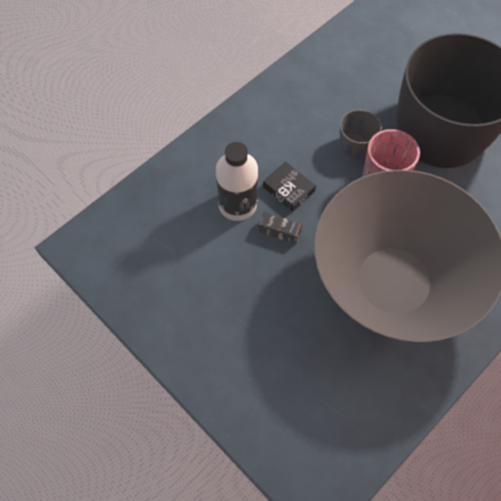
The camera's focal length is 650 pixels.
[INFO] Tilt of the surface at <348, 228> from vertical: 36°
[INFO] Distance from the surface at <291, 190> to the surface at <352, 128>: 150 millimetres
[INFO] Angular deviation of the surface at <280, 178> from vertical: 90°
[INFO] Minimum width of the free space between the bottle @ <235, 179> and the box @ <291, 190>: 18 millimetres
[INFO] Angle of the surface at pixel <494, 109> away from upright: 9°
